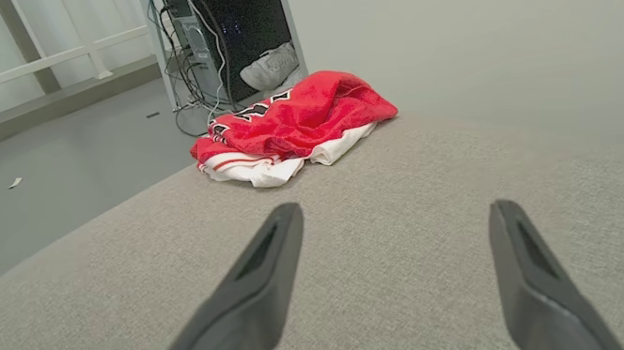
lens-to-point (106, 72) distance: 2.6 m
depth at point (98, 244): 0.4 m
point-to-point distance point (106, 72)–point (98, 244): 2.4 m
depth of point (347, 42): 0.9 m
straight-line distance point (167, 123) to point (4, 246): 0.7 m
closer to camera (point (4, 246) vs point (26, 98)): Point (4, 246)
which farther point (14, 105) or point (167, 123): Point (14, 105)
distance from point (14, 105) to point (347, 42): 2.2 m
